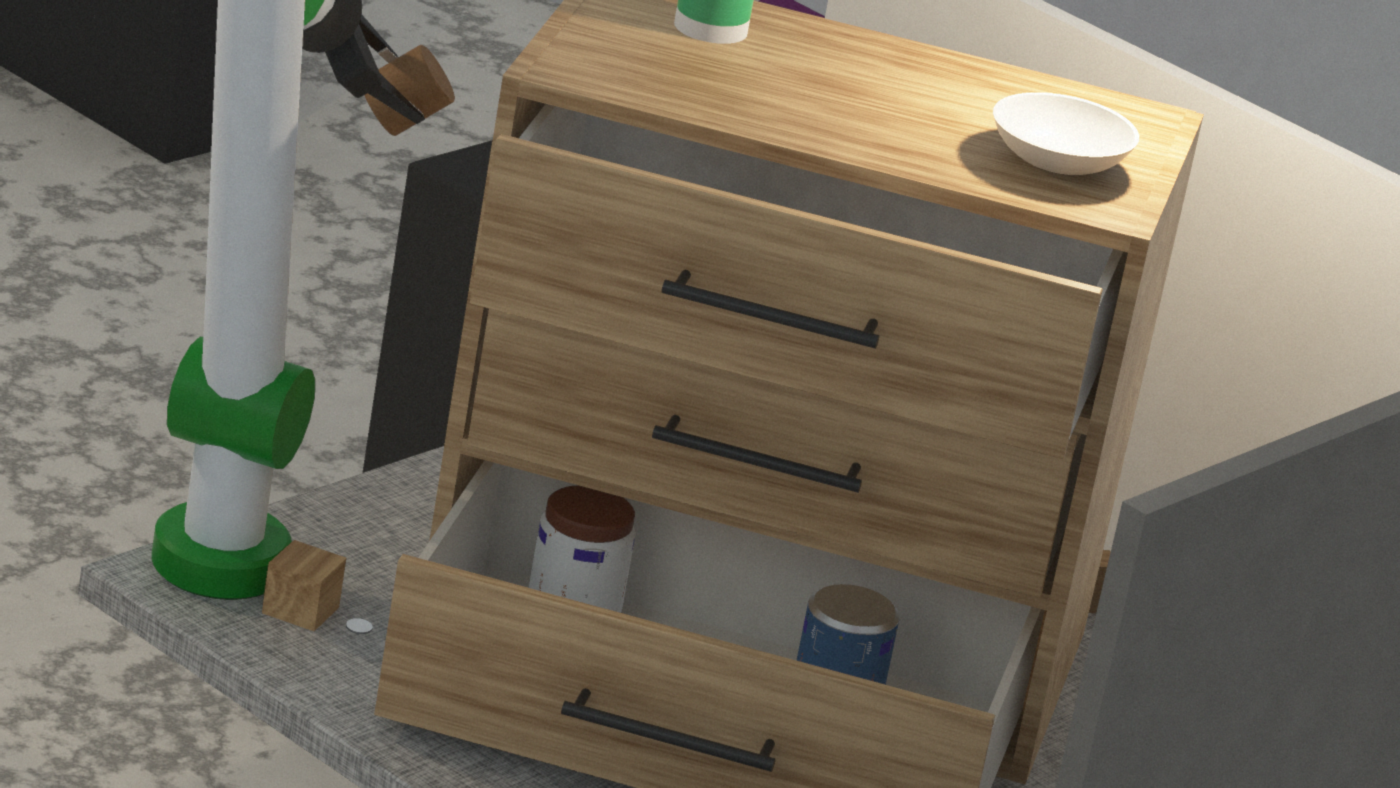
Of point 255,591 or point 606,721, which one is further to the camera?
point 255,591

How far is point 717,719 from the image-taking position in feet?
12.025

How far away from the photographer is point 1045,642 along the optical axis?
3.782 meters

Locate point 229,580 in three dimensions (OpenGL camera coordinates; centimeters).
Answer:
(-38.3, -15.2, -388.0)

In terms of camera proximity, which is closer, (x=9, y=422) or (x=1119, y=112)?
(x=1119, y=112)

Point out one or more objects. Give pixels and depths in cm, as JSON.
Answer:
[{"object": "cylinder", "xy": [415, 87], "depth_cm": 401.9}, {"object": "bowl", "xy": [1064, 132], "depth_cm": 375.8}]

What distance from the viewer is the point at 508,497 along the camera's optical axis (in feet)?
12.953

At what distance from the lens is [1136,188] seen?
3704 millimetres

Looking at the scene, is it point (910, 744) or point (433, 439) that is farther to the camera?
point (433, 439)

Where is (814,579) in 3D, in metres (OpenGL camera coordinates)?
(0.094, -0.152, -3.909)

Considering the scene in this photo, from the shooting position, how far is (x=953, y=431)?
146.20 inches

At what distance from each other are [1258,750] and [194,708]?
2.142m

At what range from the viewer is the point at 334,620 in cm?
389.1

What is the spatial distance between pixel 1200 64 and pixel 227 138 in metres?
3.435

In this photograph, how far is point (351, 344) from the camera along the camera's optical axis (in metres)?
6.121

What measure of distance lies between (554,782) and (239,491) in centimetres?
37.2

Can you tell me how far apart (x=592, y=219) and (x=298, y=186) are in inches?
114.99

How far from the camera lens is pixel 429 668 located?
371.0 cm
